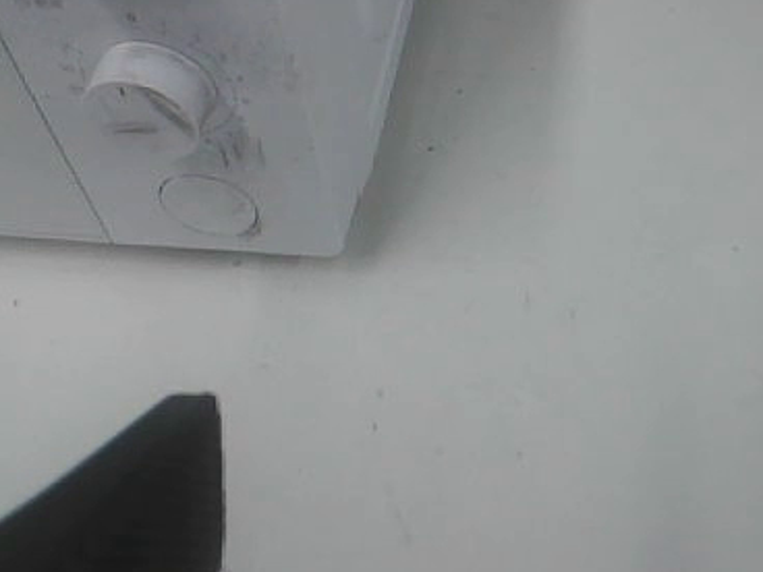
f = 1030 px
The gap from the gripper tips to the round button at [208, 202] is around twenty-nine centimetres.
